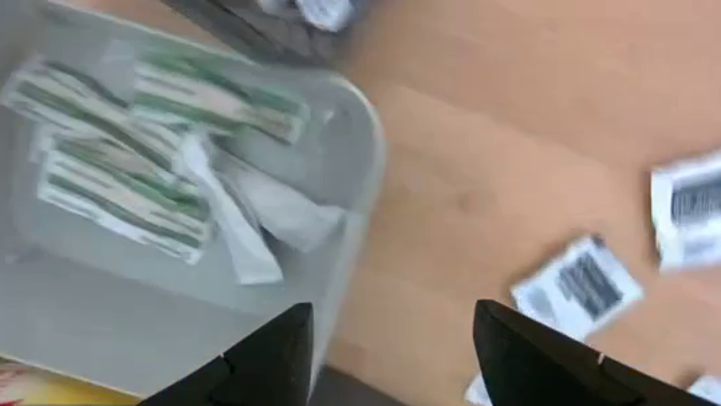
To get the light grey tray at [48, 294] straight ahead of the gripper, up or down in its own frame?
down
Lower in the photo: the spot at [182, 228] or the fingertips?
the fingertips
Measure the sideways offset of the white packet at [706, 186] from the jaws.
right by 16.5 centimeters
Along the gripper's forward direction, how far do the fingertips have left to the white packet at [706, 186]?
11.3 centimeters
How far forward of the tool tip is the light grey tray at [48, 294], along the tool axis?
9.9 centimeters
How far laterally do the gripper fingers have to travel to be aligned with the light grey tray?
left by 16.5 centimeters
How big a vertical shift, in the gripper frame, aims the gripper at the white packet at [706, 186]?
up by 0.8 centimeters
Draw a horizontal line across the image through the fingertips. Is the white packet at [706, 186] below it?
no
